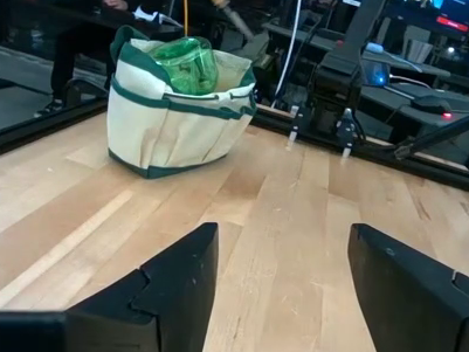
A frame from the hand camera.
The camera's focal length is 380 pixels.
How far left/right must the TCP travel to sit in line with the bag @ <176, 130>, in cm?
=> 9.6 cm to the left
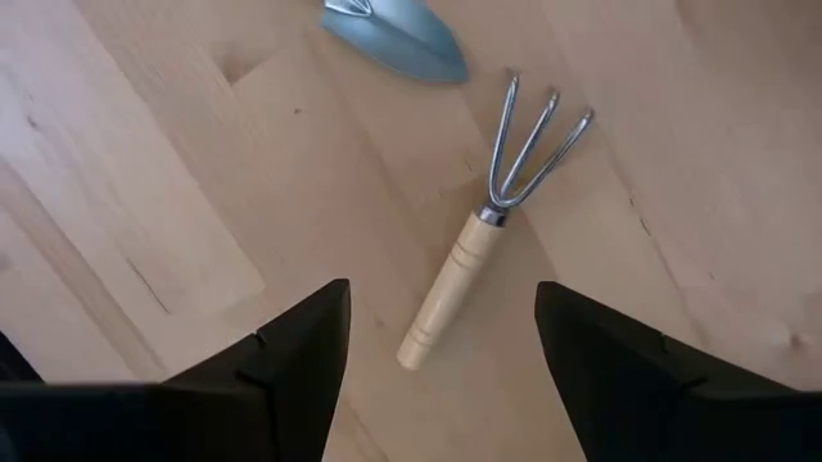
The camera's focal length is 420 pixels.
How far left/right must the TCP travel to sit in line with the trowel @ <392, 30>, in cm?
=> 1.8 cm to the left
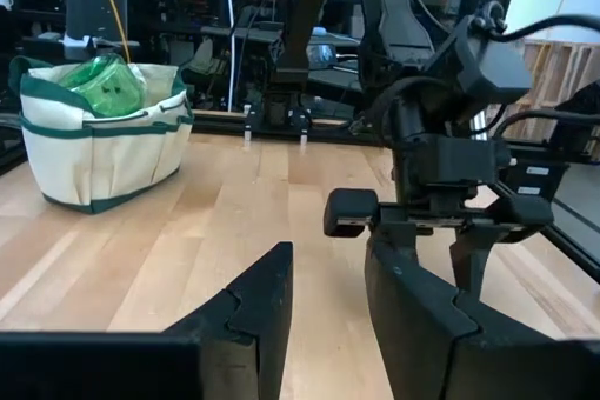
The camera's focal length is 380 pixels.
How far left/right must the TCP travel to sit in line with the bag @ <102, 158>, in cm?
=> 22.0 cm to the left
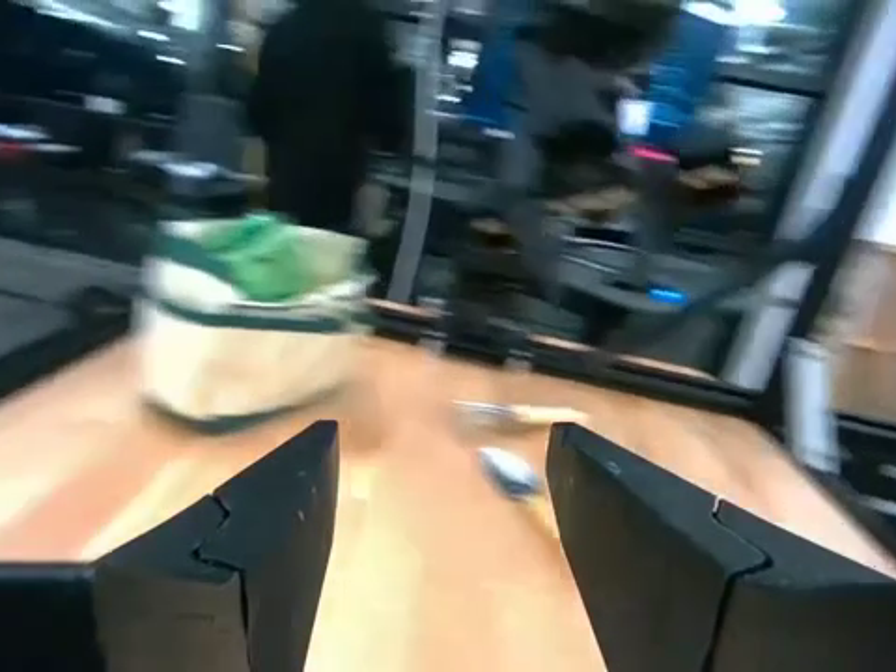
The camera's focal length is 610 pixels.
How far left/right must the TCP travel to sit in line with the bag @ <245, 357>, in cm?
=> 11.8 cm to the left
